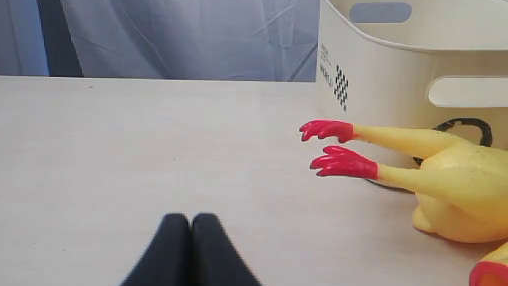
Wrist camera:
**Question:** Hand placement for shoving the red feet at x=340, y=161 toward the gripper: left or right side of it, from the camera's view? Return JSON.
**Answer:** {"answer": "right"}

**Question:** Is the red feet's pixel x-coordinate less than half the image width? Return JSON.
**Answer:** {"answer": "no"}

